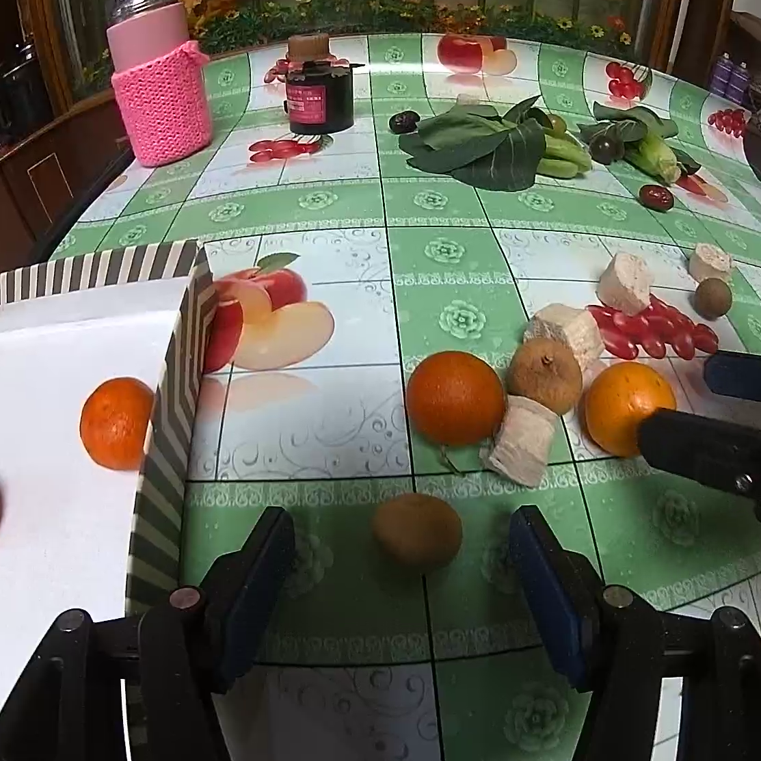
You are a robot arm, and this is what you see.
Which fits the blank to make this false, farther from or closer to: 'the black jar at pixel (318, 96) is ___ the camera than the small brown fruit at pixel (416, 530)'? Closer to
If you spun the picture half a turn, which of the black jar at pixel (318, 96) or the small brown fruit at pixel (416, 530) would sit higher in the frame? The small brown fruit
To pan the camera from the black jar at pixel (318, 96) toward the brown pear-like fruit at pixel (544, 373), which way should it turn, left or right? Right
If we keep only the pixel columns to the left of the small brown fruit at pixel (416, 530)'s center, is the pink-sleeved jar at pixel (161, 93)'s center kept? Yes
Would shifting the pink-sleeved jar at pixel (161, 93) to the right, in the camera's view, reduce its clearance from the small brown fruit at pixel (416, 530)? Yes
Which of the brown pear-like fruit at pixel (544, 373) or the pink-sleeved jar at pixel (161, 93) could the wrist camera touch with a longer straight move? The pink-sleeved jar
